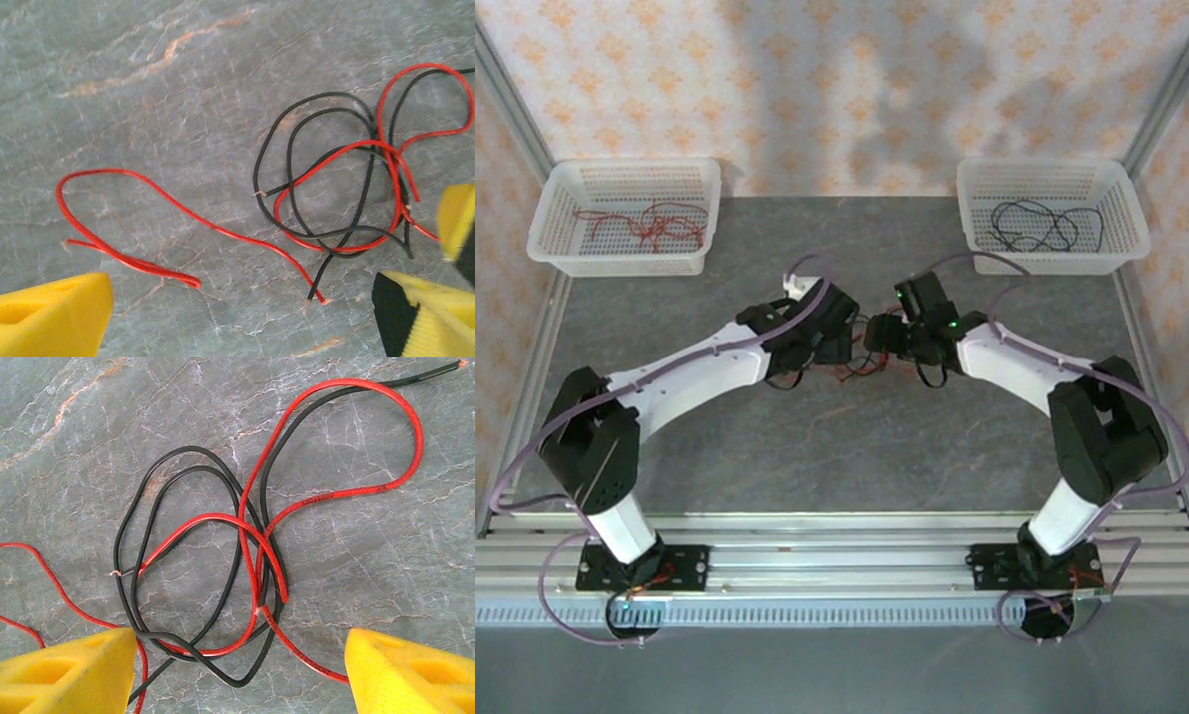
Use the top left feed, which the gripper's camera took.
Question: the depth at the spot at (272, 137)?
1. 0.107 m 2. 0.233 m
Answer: 2

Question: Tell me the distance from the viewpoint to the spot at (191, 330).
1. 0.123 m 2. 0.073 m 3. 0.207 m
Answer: 3

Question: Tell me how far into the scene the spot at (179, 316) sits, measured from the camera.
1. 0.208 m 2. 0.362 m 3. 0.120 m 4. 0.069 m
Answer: 1

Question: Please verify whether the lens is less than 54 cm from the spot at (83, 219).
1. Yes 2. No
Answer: 1

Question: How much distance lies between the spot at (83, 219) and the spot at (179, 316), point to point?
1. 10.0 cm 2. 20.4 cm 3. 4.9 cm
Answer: 1

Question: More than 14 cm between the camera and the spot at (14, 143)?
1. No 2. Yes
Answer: 2

